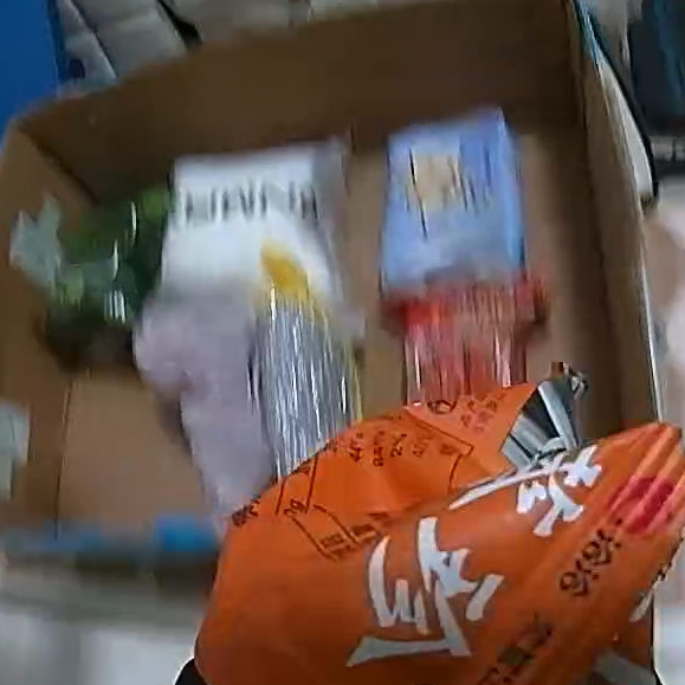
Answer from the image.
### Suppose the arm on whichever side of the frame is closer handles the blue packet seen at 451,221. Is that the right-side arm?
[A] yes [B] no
[A] yes

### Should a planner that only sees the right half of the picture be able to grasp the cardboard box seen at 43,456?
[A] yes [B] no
[B] no

